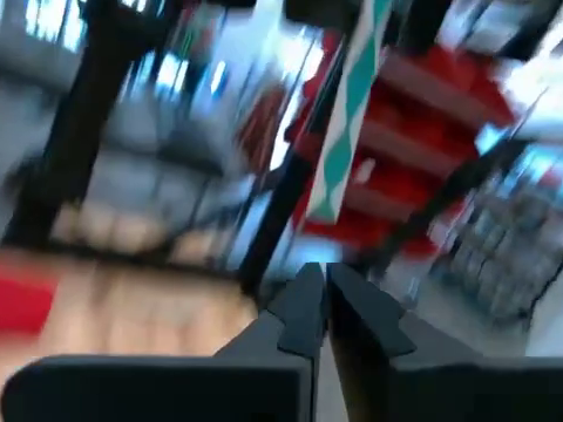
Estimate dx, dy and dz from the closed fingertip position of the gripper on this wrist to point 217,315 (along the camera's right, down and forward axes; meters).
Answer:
(-0.129, 0.173, 0.589)

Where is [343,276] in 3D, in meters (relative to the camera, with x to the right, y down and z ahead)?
(0.015, 0.016, 0.095)

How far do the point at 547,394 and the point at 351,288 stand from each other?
5.2cm

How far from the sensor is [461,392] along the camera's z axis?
0.039m

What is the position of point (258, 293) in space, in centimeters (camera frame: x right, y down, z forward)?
(-4.5, 16.3, 75.0)

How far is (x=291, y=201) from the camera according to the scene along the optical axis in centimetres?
68.9

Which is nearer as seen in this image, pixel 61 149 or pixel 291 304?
pixel 291 304

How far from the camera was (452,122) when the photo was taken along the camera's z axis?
36.09 inches

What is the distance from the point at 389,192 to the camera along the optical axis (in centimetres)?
98.1

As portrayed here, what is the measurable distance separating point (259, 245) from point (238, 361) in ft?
2.232

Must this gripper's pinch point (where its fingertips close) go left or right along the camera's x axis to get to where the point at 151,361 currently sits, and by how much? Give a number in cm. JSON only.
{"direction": "left", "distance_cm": 2.4}

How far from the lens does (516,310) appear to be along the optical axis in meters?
2.714

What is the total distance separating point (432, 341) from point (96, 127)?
1.673 ft

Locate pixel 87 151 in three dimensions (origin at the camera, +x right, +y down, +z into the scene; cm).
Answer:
(-25.4, -7.7, 50.1)

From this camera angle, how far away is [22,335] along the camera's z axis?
0.490 metres

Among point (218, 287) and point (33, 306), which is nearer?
point (33, 306)

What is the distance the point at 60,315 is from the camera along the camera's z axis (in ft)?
1.793

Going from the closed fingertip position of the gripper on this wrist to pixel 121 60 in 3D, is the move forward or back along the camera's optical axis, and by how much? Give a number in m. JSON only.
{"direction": "forward", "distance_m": 0.327}

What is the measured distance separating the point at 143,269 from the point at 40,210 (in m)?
0.232

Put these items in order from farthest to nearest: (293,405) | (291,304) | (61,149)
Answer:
(61,149), (291,304), (293,405)

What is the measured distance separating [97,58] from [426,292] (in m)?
3.268

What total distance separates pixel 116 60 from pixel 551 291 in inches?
119.16

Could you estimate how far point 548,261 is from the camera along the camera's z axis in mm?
2611

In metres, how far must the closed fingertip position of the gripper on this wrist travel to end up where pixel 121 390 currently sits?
0.079

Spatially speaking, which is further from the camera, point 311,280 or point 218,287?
point 218,287

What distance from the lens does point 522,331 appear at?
266.6cm

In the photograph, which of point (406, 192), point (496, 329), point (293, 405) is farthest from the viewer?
point (496, 329)
